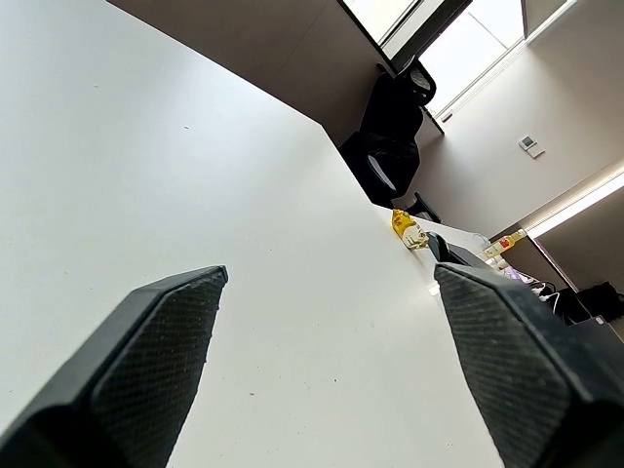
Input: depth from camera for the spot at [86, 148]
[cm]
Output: Approximately 21.0 cm.
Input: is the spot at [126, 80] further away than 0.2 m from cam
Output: Yes
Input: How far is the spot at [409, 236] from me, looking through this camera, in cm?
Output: Roughly 60.3 cm from the viewpoint.
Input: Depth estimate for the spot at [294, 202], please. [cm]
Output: Somewhere near 38.3 cm.
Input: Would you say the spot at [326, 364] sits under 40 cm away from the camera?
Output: Yes
